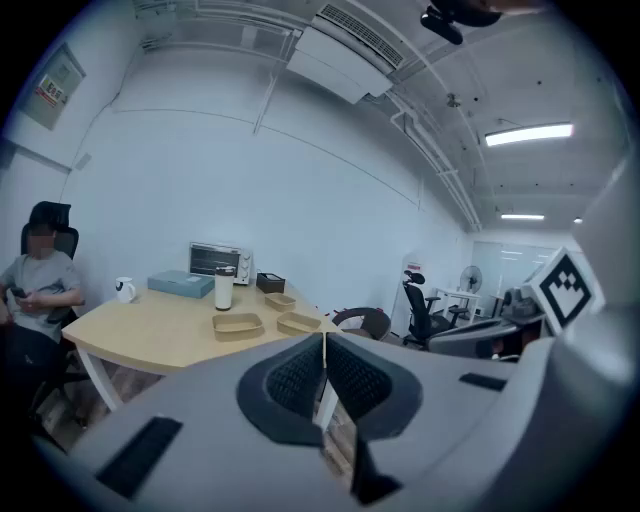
1. Distance of the surface at [202, 311] from the lens?
A. 0.97 m
B. 0.51 m
B
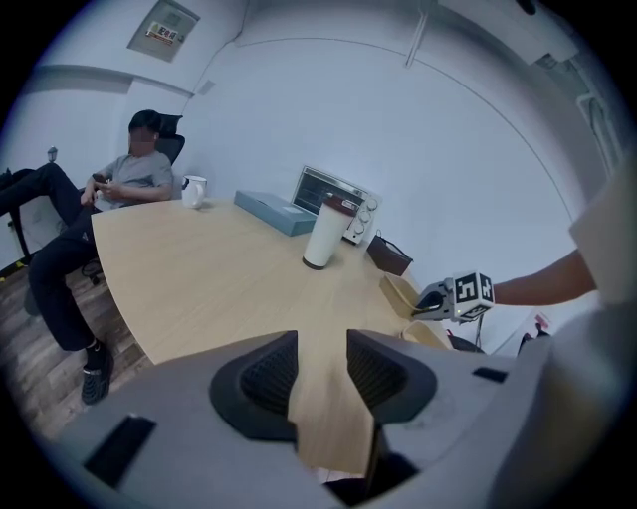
2. Distance of the surface at [234, 156] from the lens?
A. 1.87 m
B. 1.00 m
C. 0.53 m
B
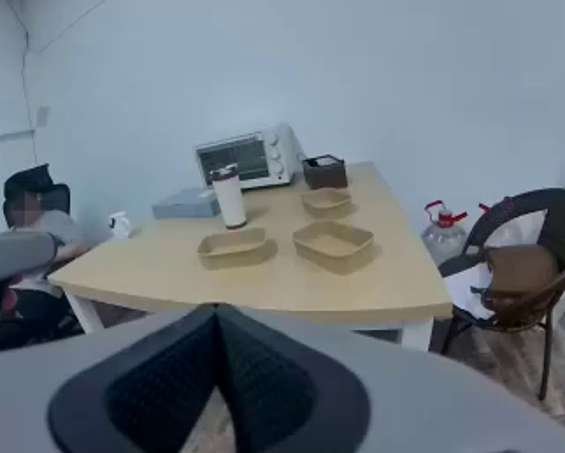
3. Distance of the surface at [451, 141] from the lens?
A. 1.89 m
B. 0.69 m
C. 1.14 m
C
